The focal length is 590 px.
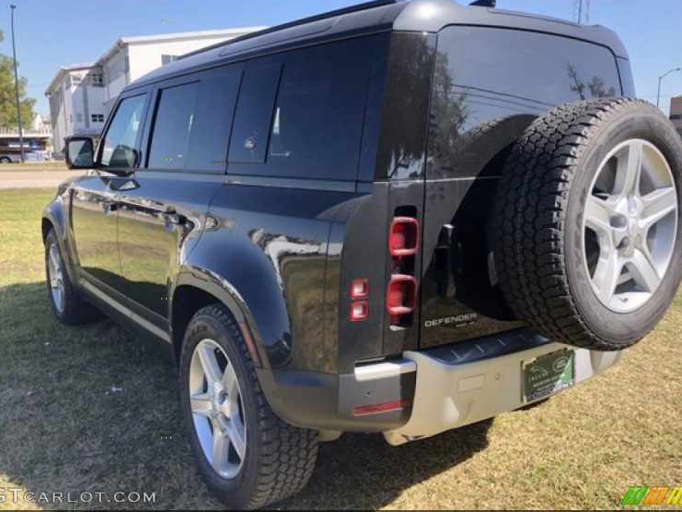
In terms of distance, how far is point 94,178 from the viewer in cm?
427

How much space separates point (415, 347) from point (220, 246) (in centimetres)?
95

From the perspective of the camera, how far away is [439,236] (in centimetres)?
219

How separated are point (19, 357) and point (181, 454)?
6.57 ft

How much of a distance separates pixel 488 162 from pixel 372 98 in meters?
0.54

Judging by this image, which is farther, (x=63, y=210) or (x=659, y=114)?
(x=63, y=210)

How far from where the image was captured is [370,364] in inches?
84.1

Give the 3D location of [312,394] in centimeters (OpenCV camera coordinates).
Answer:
(-10, 51, 217)

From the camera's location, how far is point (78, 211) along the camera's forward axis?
4.38 m

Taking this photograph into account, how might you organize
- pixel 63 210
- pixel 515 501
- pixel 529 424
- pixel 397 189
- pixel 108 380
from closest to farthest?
pixel 397 189
pixel 515 501
pixel 529 424
pixel 108 380
pixel 63 210

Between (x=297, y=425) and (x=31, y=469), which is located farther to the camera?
(x=31, y=469)

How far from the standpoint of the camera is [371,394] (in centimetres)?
211

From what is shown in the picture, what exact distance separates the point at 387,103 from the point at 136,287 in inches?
84.4

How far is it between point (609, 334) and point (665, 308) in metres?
0.43

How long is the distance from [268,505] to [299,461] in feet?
1.16

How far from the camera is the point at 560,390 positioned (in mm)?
2638

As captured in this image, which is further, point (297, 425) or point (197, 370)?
point (197, 370)

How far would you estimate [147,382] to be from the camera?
3.90m

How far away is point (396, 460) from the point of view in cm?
298

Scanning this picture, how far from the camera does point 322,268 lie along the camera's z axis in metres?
2.07

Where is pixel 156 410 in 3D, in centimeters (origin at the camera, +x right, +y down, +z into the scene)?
(-109, 91, 352)

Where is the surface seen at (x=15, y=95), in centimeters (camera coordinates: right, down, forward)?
(-2628, -1298, 4796)

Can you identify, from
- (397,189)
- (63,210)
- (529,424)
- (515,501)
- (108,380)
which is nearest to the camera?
(397,189)
